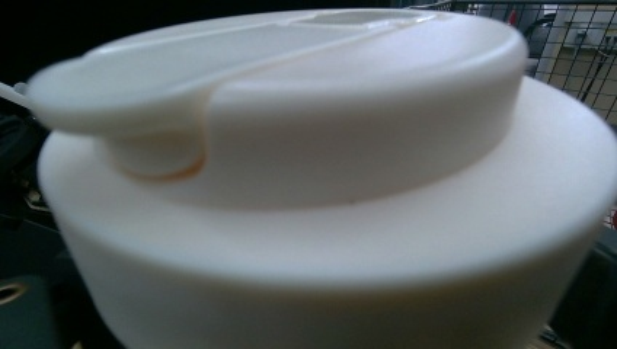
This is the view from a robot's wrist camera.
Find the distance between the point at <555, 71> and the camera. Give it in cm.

124.5 centimeters, roughly.

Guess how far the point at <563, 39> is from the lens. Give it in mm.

It's about 1197 millimeters away.

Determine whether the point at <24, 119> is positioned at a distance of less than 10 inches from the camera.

yes

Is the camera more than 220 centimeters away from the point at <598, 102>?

no

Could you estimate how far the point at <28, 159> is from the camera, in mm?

It's roughly 152 millimeters from the lens.

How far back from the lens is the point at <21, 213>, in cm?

15.1 centimeters from the camera.

